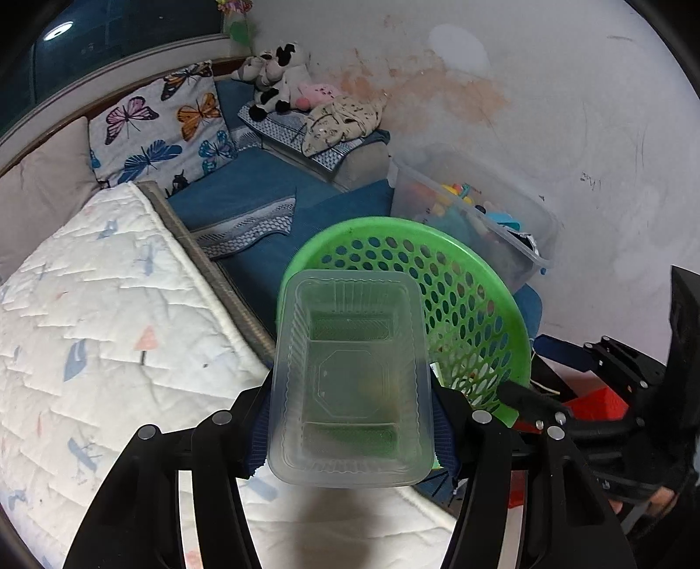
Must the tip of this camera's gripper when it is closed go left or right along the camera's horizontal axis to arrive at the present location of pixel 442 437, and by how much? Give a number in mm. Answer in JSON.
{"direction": "right", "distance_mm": 32}

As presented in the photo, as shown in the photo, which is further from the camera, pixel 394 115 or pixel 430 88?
pixel 394 115

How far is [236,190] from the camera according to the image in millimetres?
840

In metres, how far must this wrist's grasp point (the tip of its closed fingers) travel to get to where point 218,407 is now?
0.113

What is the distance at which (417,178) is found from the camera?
0.536m

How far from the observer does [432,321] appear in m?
0.396

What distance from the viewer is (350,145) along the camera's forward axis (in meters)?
0.769

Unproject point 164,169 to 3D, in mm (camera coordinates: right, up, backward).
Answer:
(-675, 469, -733)

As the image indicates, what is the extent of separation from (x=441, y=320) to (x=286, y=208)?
1.933ft

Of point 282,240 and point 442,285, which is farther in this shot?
point 282,240

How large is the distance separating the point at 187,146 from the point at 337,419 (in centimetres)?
108.8

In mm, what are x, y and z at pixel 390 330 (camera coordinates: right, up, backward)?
(21, -17, -136)

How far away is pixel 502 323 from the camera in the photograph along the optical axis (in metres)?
0.288

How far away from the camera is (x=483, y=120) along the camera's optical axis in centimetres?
59.5

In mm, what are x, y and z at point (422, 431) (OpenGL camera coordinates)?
(28, -50, -90)

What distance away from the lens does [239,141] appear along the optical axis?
1.003m

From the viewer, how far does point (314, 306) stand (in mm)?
141

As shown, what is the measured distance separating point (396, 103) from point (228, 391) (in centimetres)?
97.8

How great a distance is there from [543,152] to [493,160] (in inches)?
6.55

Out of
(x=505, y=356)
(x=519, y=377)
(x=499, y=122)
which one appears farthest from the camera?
(x=499, y=122)

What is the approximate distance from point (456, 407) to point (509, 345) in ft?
0.789

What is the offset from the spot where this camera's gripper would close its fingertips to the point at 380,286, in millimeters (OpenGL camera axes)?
(17, 40, -13)

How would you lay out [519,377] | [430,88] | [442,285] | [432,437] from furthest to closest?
[430,88] → [442,285] → [519,377] → [432,437]

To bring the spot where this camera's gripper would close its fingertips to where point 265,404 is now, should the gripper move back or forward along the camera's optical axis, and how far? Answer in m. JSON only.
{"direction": "back", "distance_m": 0.039}

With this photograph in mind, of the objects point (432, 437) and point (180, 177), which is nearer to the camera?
point (432, 437)

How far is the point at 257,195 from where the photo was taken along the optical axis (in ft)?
2.702

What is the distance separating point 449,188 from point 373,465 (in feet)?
2.481
